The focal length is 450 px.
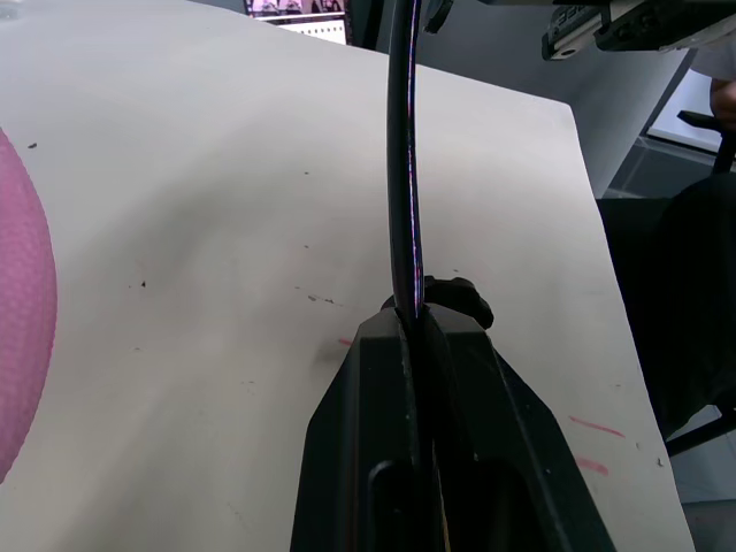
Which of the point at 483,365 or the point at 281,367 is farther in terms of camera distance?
the point at 281,367

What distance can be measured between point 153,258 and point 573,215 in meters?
0.276

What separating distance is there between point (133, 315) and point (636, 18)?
0.222 m

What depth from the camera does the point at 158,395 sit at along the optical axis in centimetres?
16.4

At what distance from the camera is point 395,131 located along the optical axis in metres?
0.092

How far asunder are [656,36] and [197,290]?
0.687ft

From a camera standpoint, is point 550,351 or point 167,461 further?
point 550,351

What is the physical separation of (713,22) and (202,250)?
0.231 meters

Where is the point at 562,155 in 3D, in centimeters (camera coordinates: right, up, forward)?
(17.7, 11.1, 41.3)

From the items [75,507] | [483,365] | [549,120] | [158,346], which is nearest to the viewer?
[483,365]

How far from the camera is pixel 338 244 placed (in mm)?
251

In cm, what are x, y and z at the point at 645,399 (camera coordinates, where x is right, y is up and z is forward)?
(12.5, -5.5, 20.3)

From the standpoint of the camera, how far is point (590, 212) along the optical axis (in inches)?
13.15

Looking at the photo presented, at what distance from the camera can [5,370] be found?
0.081 m

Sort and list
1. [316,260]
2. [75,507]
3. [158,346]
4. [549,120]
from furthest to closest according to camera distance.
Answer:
[549,120], [316,260], [158,346], [75,507]

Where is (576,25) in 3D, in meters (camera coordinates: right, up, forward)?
(0.081, 0.098, 0.175)

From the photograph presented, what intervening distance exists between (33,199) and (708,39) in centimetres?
22.3

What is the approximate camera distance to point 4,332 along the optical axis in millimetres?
83

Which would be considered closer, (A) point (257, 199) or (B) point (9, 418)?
(B) point (9, 418)

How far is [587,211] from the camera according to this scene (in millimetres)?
335

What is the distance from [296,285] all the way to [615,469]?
6.12 inches

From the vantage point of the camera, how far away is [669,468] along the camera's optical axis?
0.178m

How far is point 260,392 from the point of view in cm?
17.1
